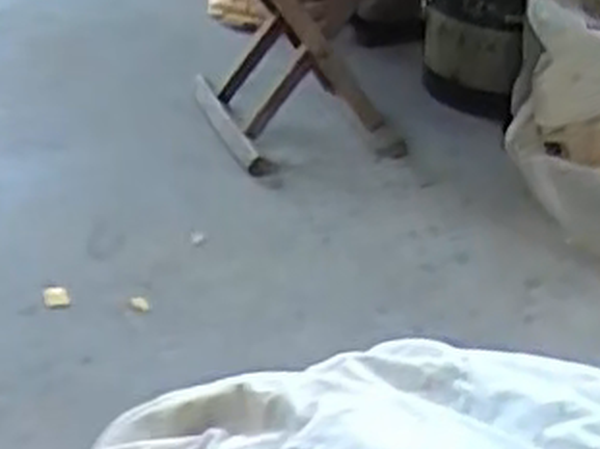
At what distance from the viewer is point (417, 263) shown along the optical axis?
4.876ft

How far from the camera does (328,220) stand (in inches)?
59.67

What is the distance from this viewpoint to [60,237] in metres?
1.45

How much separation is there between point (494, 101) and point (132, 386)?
2.998ft

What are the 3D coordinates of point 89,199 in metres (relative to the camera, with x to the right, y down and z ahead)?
(-0.291, -0.035, 1.568)

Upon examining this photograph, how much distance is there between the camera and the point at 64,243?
1437 millimetres

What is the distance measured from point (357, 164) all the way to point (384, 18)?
436 mm

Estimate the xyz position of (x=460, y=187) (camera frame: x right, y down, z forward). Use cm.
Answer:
(23.9, -5.5, 164.9)

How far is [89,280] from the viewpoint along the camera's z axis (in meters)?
1.35

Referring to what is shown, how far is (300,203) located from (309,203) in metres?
0.01

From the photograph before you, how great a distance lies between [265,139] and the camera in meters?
1.69

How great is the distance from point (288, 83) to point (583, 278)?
0.55m

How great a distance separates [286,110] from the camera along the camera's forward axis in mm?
1744

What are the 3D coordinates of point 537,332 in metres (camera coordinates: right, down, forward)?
(0.307, 0.140, 1.428)

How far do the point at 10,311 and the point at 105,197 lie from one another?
1.187 feet

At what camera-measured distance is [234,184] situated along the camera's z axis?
5.193 ft

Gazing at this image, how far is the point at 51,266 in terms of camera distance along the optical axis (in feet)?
4.45

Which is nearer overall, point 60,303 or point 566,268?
point 60,303

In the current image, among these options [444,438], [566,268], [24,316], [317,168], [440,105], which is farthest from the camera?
[440,105]

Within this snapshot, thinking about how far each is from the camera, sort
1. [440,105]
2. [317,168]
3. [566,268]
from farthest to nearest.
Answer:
[440,105]
[317,168]
[566,268]

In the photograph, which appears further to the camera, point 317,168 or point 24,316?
point 317,168

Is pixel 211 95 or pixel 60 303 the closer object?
pixel 60 303

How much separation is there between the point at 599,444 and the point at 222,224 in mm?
754
